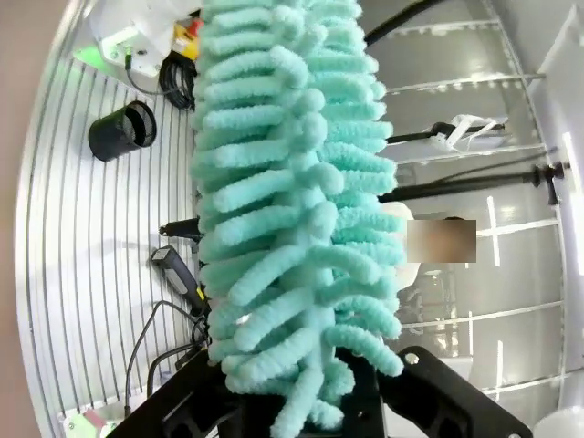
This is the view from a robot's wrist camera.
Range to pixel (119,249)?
About 53.7 cm.
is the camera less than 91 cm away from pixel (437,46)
Nope.
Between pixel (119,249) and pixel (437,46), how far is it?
About 275.1 cm.
